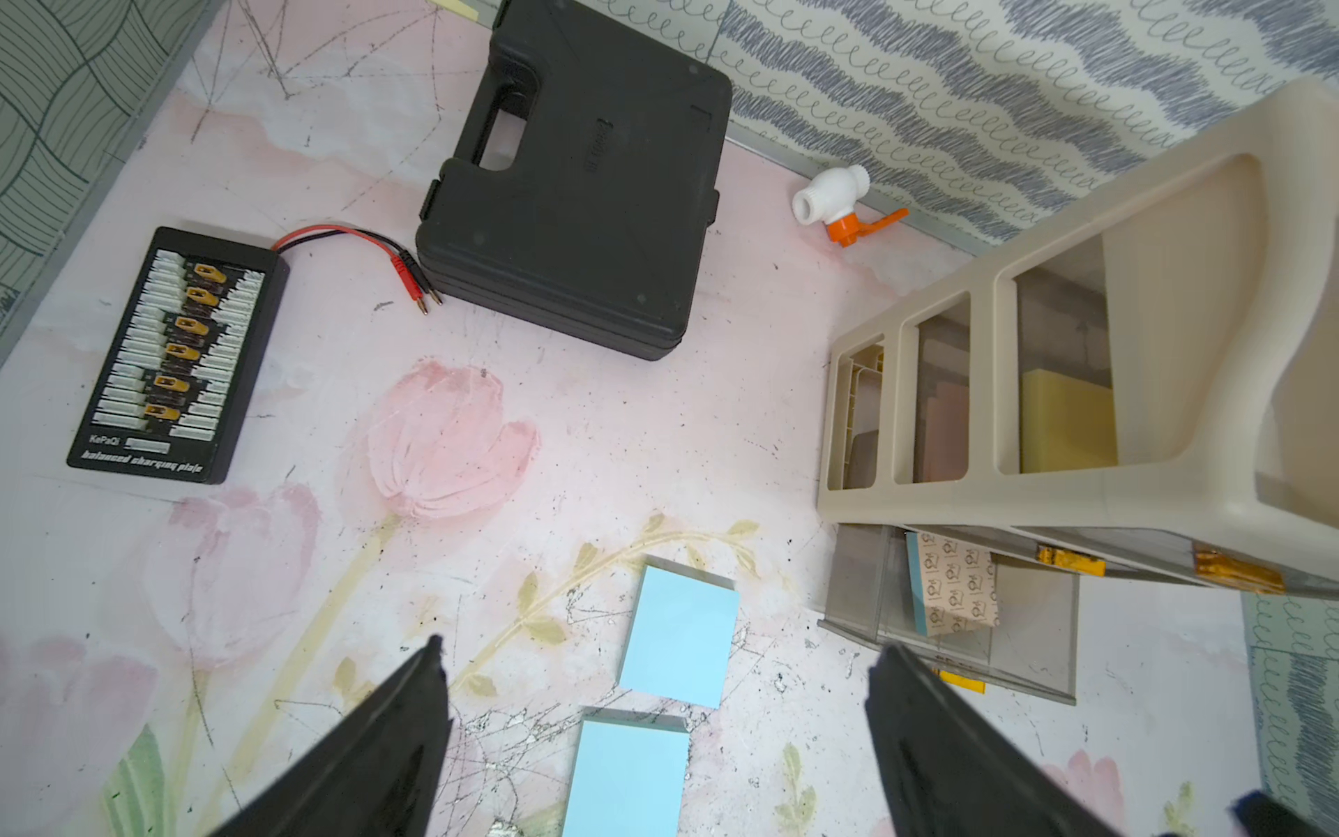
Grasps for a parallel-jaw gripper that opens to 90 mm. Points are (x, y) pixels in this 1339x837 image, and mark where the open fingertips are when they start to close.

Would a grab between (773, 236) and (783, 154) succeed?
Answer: No

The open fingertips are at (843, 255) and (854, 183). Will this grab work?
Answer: Yes

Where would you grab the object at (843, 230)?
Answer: [[803, 180], [869, 246]]

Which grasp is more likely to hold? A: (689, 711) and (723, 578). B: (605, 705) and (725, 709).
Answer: A

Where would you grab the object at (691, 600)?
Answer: [[621, 619], [734, 639]]

